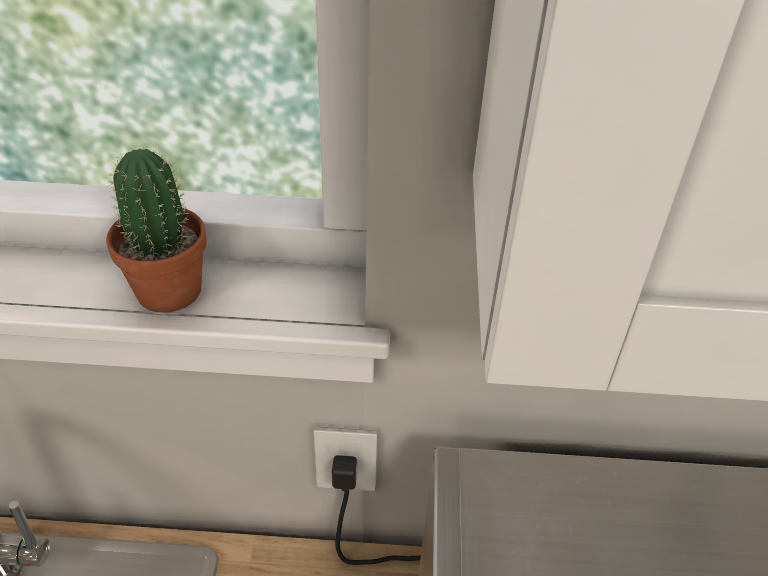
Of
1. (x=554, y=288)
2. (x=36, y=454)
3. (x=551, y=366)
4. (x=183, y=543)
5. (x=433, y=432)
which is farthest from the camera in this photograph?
(x=183, y=543)

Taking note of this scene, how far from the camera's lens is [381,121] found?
565 millimetres

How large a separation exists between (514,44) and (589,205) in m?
0.101

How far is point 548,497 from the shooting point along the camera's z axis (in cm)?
69.6

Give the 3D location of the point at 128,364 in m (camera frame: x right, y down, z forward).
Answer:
(-0.263, 0.079, 0.757)

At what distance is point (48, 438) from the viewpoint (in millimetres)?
876

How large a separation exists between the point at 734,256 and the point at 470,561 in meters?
0.392

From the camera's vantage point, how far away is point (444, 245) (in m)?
0.642

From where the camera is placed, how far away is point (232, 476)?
90.6 cm

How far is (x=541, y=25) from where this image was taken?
30.6 cm

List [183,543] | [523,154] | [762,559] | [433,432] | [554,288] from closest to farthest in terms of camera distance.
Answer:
[523,154], [554,288], [762,559], [433,432], [183,543]

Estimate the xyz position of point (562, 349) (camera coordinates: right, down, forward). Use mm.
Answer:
(98, 34, 405)

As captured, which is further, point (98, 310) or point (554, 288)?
point (98, 310)

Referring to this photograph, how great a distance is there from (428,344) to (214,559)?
1.463ft

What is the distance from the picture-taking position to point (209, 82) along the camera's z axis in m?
4.938

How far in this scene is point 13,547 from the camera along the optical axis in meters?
0.878

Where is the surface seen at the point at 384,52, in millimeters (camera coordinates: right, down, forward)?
(0, -169, 527)

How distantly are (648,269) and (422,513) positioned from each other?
0.649m

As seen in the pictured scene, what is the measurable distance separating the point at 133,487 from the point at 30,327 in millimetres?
314

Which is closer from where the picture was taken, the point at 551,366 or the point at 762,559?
the point at 551,366

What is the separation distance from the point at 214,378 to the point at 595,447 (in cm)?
42.6

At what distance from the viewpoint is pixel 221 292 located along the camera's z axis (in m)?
0.744

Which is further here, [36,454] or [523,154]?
[36,454]
